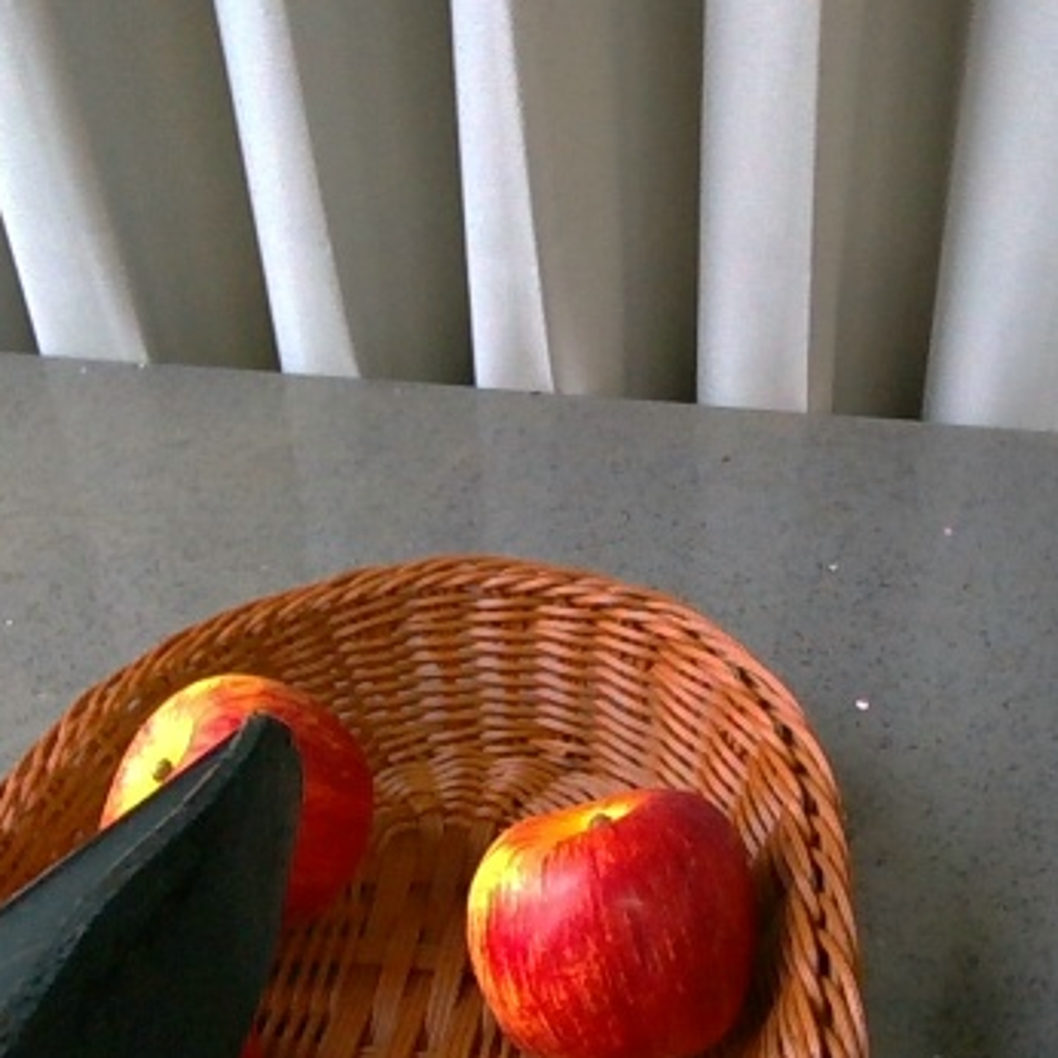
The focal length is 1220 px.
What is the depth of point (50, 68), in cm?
62.4
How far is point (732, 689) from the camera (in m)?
0.378
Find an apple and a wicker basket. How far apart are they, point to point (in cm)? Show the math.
Apple: at (616, 900), depth ≈ 28.5 cm
Wicker basket: at (506, 686), depth ≈ 43.4 cm
Gap across the image ≈ 5.3 cm
Depth gap = 43.4 - 28.5 = 14.9 cm
Distance = √(gap across the image² + depth gap²) = √(5.3² + 14.9²) = 15.8 cm
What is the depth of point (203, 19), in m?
0.646
